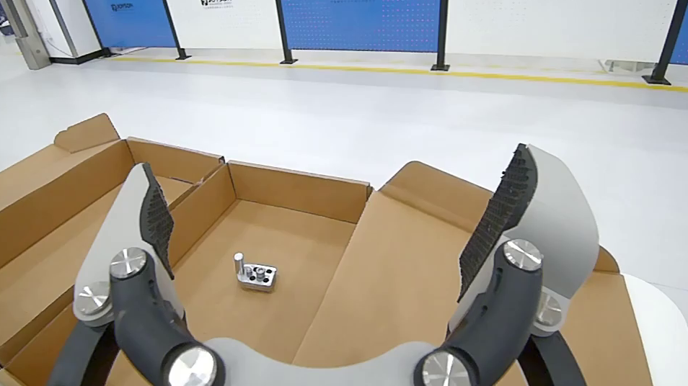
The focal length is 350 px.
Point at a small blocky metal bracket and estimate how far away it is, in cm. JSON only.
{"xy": [255, 279], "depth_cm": 37.6}
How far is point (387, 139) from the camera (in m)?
1.75
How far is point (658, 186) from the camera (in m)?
1.27
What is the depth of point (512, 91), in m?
2.07
